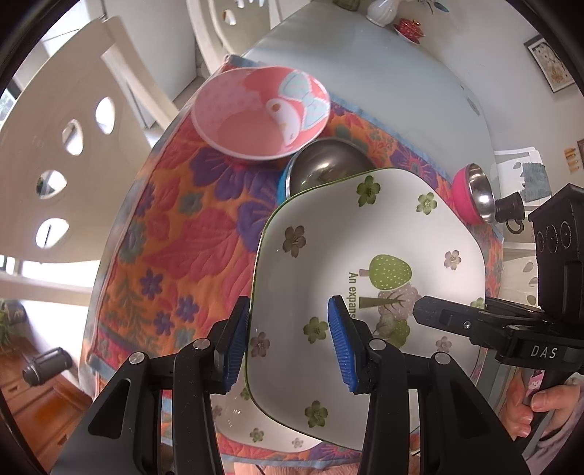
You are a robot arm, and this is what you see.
range offset point (216, 216) behind point (398, 242): 7.4 cm
range offset point (212, 286) behind point (333, 391): 9.8 cm
range offset point (290, 55) behind point (231, 221): 6.9 cm
point (147, 310) z-depth: 19.8 cm
spatial distance point (212, 286) to point (216, 216): 7.3 cm
